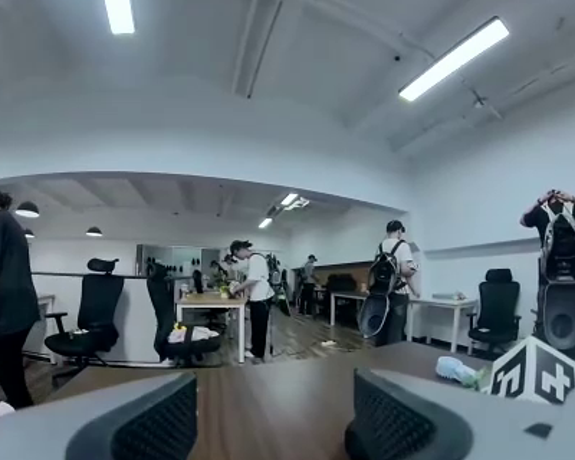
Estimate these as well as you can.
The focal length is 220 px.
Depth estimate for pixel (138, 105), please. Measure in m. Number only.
2.22
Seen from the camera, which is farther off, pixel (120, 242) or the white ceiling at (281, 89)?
pixel (120, 242)
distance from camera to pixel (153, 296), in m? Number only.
1.52
